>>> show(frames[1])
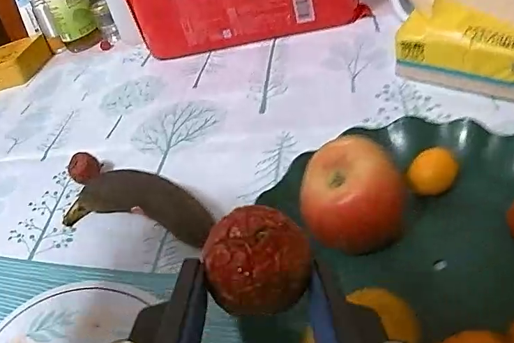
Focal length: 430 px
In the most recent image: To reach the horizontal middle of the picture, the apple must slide left.
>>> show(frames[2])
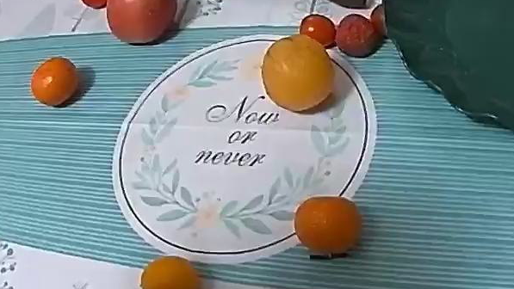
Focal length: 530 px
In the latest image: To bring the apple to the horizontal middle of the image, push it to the right.
